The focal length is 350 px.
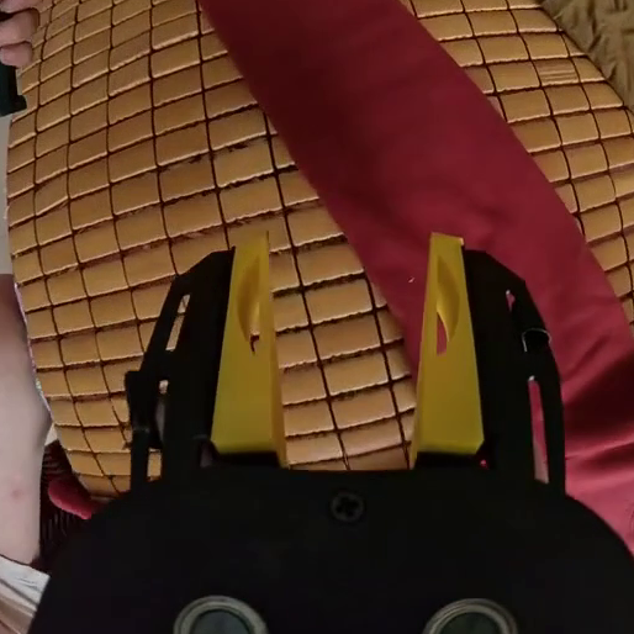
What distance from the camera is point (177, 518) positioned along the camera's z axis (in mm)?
52

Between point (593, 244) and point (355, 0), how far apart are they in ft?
0.82

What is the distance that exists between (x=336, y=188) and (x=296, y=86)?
0.241 ft

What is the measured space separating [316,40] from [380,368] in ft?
0.73

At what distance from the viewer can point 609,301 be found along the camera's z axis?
199 mm

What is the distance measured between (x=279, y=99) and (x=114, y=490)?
0.33m

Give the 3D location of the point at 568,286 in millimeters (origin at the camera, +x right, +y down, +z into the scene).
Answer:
(173, -13, 201)

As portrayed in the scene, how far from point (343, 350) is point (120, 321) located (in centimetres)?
15.4

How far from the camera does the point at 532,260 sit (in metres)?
0.20

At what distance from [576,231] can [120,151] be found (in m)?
0.33

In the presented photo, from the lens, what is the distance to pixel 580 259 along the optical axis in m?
0.20

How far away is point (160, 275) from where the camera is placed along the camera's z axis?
0.712ft

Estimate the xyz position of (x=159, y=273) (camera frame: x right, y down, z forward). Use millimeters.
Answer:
(-104, -25, 217)

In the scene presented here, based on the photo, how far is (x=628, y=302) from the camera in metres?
0.20

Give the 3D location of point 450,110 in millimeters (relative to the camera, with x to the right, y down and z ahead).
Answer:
(86, -130, 184)

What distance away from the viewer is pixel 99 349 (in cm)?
23.0

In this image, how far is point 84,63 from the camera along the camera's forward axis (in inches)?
7.60

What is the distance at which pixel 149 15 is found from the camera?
0.18m
